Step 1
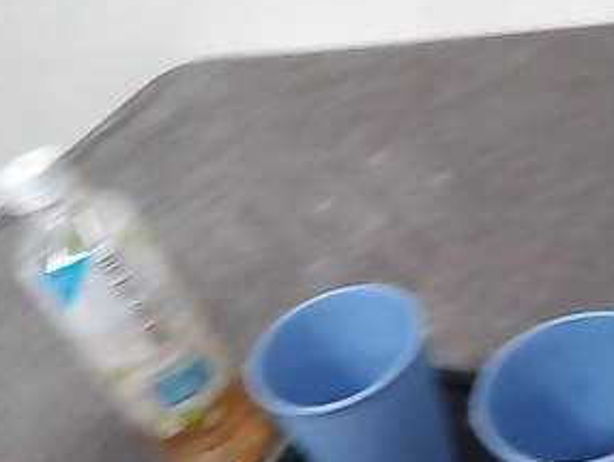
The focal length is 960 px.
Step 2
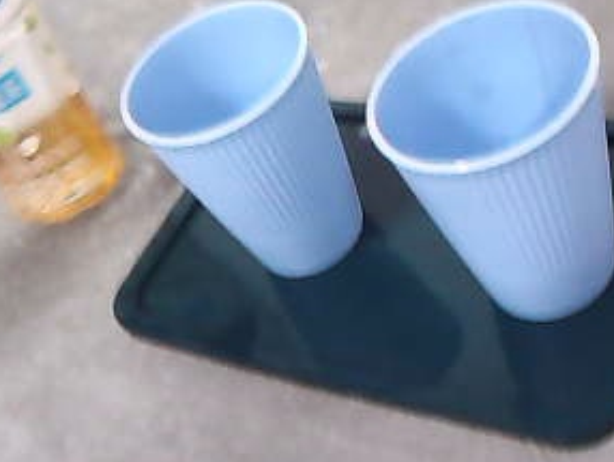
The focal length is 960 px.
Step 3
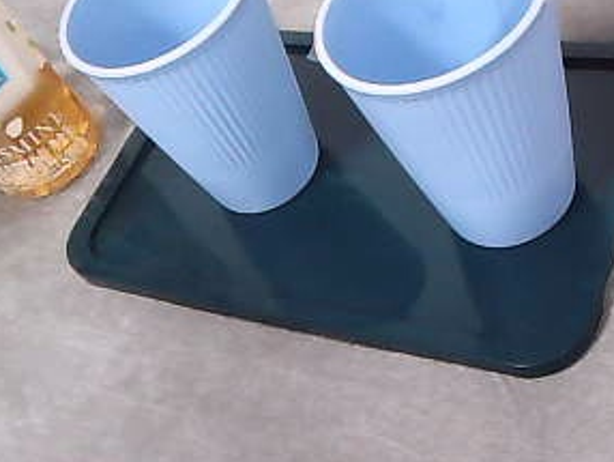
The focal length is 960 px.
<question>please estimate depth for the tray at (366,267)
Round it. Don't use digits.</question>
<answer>Forty-one centimetres.</answer>
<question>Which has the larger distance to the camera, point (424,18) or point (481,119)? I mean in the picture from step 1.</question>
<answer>Point (424,18).</answer>
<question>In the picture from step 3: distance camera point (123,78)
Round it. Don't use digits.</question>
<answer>Thirty-eight centimetres.</answer>
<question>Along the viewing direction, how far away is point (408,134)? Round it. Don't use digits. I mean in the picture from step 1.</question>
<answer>Eighty centimetres.</answer>
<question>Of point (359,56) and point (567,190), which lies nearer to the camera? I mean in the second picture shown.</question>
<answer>Point (567,190).</answer>
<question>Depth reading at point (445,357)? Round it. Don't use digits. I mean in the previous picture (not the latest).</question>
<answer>Forty centimetres.</answer>
